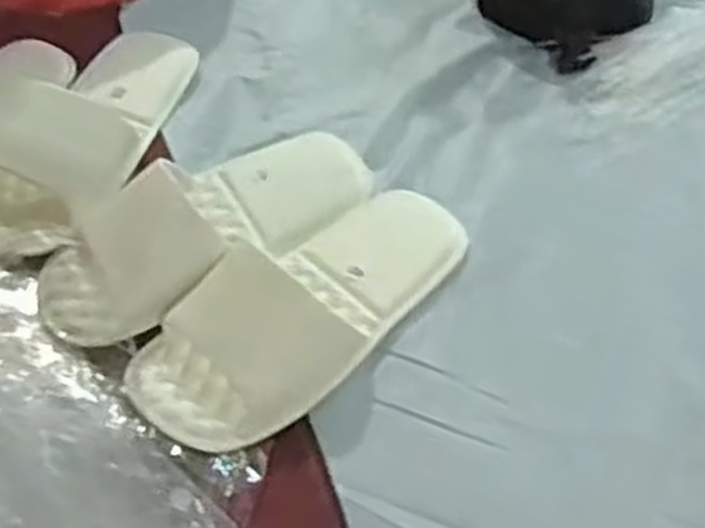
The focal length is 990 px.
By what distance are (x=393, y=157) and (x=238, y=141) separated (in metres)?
0.112

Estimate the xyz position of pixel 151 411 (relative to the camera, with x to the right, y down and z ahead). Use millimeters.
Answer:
(-116, 85, 568)

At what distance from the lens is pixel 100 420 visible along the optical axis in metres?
0.558

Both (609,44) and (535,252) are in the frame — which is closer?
(535,252)

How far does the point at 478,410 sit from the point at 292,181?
0.201m

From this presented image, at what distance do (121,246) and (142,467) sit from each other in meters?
0.146

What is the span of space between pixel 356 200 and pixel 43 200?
211 millimetres

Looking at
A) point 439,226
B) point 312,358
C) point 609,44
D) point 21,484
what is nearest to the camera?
point 21,484

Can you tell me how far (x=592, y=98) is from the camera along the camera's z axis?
725mm

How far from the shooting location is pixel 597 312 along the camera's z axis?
2.022ft

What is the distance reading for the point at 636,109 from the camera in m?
0.716

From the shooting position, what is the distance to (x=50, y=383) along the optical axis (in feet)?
1.850

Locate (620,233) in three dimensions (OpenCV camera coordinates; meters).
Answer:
(0.167, -0.020, 0.651)

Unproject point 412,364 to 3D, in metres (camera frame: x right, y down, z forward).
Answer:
(0.034, 0.059, 0.602)

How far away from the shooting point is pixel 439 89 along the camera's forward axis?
74.1 centimetres

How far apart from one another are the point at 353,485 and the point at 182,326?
138mm

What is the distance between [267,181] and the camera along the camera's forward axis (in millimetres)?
673

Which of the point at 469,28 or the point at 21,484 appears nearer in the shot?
the point at 21,484

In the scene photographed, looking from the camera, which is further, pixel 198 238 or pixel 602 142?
pixel 602 142

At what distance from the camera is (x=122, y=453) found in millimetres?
550

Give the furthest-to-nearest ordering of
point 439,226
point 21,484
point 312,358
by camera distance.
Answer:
point 439,226 → point 312,358 → point 21,484

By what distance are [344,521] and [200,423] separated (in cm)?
9.7

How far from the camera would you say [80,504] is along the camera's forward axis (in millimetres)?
529
